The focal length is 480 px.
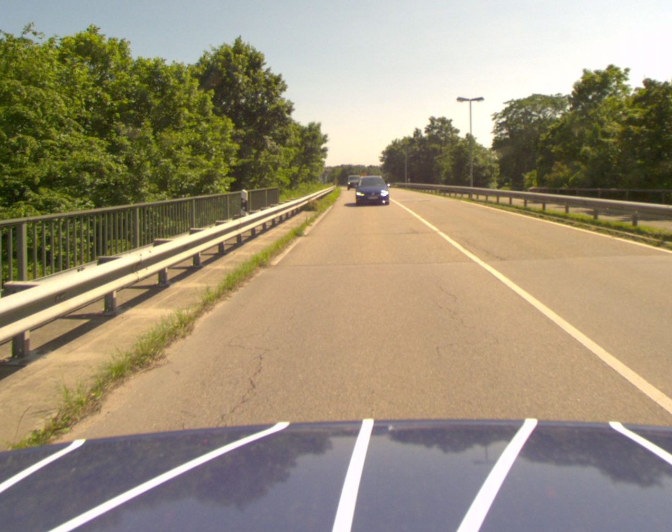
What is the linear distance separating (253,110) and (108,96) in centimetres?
904

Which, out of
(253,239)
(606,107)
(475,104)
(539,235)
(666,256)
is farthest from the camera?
(475,104)

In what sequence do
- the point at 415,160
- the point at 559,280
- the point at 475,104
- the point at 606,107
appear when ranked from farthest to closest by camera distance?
1. the point at 415,160
2. the point at 475,104
3. the point at 606,107
4. the point at 559,280

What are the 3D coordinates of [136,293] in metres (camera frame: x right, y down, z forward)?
(-2.07, 0.26, 5.35)

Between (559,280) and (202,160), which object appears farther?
(202,160)

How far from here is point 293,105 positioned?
79.0ft

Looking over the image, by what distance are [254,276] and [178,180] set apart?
5.60m

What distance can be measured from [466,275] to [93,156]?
1037 centimetres

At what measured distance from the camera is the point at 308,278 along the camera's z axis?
319 inches

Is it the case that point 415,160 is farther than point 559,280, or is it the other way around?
point 415,160

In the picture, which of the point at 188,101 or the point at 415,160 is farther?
the point at 415,160

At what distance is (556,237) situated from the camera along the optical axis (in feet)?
42.0

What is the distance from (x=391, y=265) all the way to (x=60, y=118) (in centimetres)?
863

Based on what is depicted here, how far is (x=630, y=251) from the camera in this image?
996 cm

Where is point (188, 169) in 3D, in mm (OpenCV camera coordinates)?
(-4532, -2986, 14944)

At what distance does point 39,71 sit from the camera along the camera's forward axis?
35.0 ft

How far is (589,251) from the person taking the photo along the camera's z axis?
34.0 feet

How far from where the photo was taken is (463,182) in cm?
5070

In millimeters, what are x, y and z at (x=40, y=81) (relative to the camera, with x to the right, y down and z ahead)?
(-6653, -4168, 10825)

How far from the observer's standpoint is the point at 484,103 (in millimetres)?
28423

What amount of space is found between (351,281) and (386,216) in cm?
1295

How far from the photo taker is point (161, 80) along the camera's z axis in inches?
562

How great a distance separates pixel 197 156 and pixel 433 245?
8.42m
